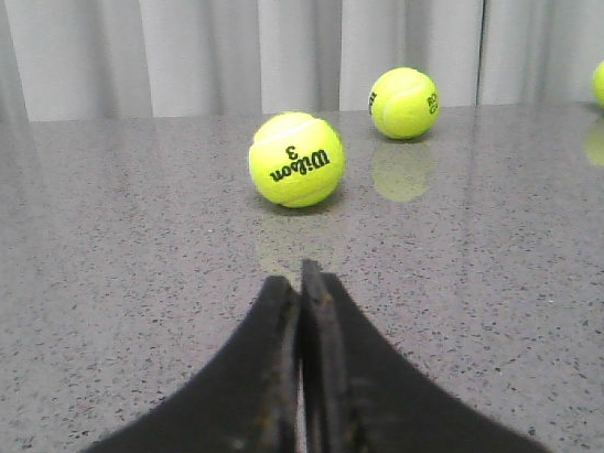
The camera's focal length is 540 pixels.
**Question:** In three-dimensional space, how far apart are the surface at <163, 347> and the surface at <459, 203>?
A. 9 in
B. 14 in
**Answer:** A

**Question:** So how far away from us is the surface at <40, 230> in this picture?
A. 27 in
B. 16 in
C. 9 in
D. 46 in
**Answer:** B

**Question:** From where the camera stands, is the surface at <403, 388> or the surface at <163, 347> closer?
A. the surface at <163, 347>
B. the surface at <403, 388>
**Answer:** B

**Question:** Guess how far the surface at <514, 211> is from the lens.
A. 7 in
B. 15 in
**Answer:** B

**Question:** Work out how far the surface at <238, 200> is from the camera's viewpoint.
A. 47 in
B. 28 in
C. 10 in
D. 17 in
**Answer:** D

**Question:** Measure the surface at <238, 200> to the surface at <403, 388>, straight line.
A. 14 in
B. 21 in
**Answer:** A

